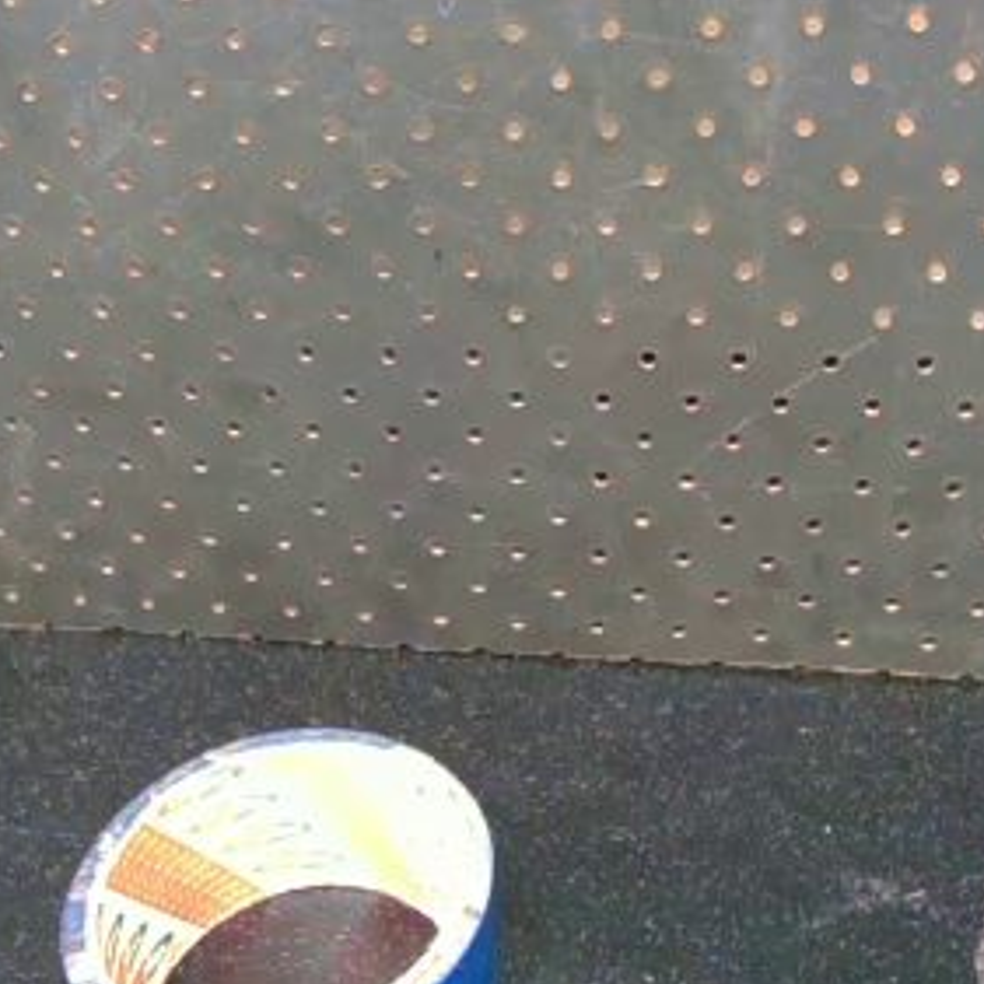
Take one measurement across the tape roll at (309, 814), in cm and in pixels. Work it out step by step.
True size ≈ 8.5 cm
Opposite edges: (61, 936), (492, 936)
Size in the image = 492 - 61 = 431 px
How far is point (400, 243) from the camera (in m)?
0.334
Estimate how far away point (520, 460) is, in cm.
35.6
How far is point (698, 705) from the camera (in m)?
0.360
